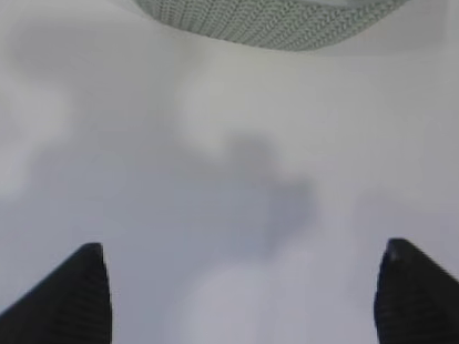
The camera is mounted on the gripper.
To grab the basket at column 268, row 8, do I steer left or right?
right

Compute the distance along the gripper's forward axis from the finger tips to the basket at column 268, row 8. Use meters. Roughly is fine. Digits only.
0.14

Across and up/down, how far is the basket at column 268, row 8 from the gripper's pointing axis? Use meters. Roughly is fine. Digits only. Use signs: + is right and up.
(0.01, 0.03)

